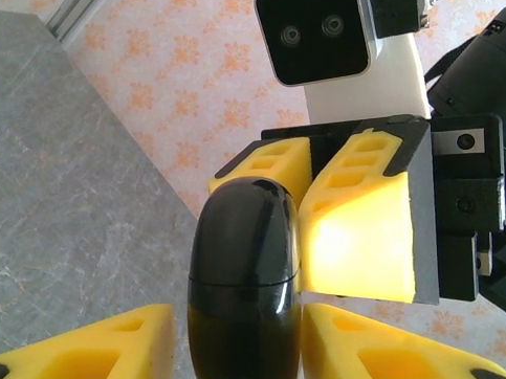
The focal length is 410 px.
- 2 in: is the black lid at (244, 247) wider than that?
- No.
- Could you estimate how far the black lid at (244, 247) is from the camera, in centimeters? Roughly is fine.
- Roughly 8 cm.
